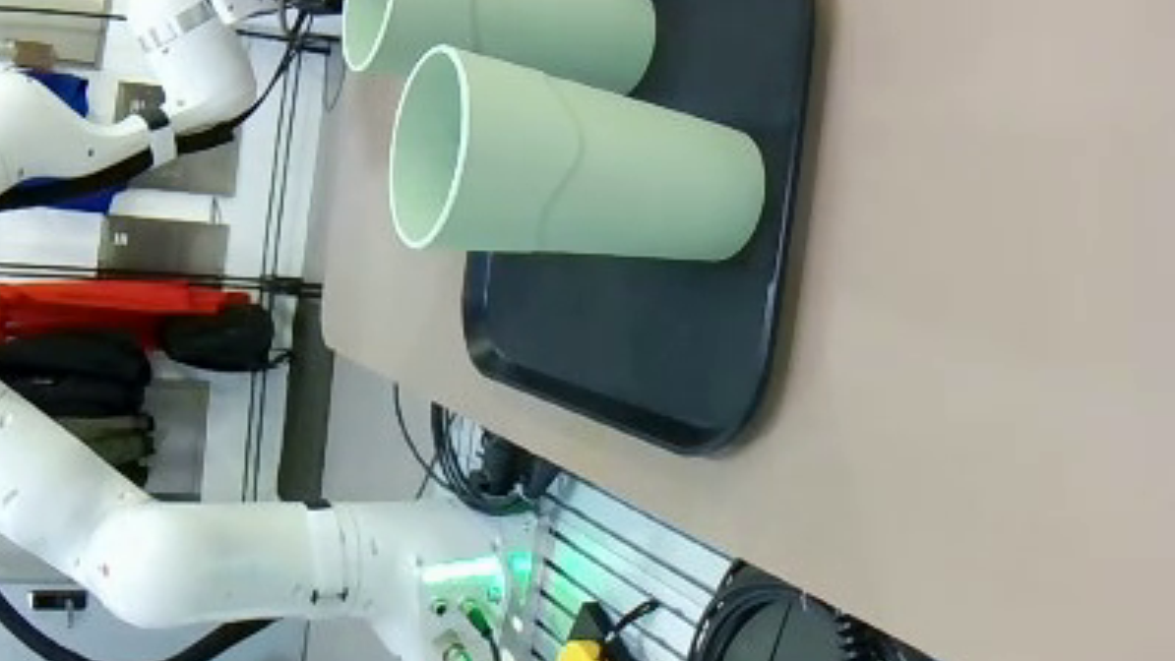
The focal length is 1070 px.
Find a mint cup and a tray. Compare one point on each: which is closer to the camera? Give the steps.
Mint cup: at (509, 157), depth ≈ 41.4 cm
Tray: at (653, 349), depth ≈ 56.8 cm
Depths: 41.4 < 56.8
Answer: mint cup
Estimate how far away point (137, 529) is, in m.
0.855
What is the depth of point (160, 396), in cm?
426.6
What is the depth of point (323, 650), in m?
4.288
